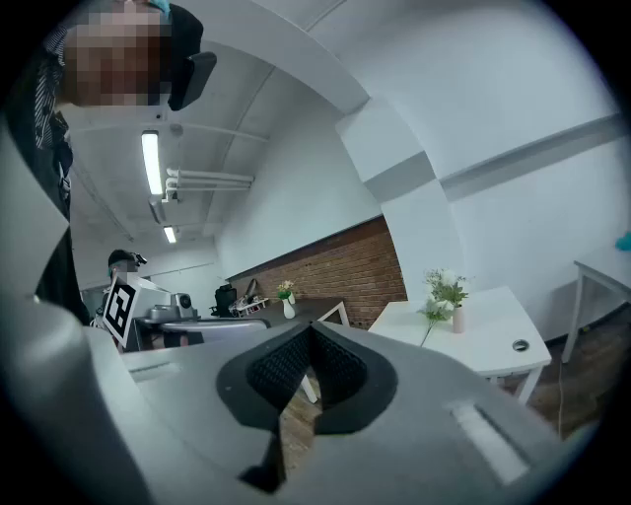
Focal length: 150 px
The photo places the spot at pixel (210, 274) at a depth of 431 centimeters.
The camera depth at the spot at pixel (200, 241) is 427 centimeters.
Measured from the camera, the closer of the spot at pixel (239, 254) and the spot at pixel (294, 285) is the spot at pixel (294, 285).
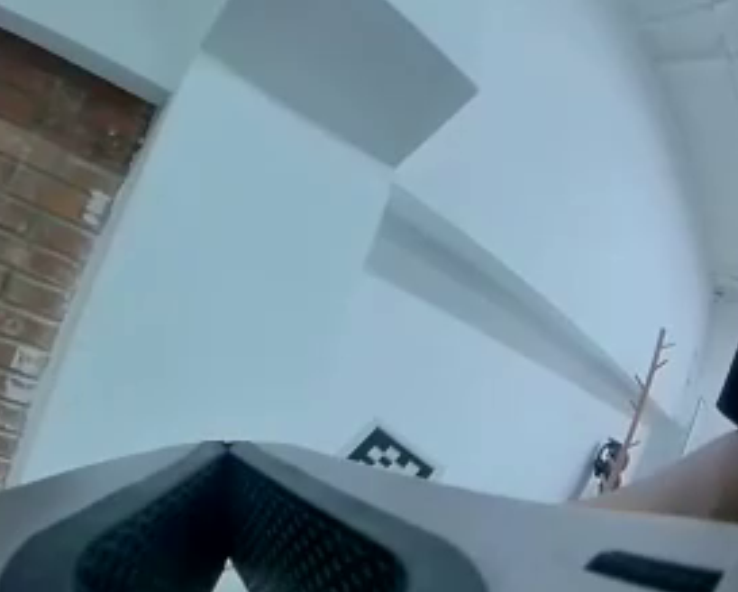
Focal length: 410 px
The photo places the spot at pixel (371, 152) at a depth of 70 centimeters.
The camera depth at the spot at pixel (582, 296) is 147 centimeters.
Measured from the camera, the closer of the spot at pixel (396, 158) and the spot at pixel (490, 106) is the spot at pixel (396, 158).
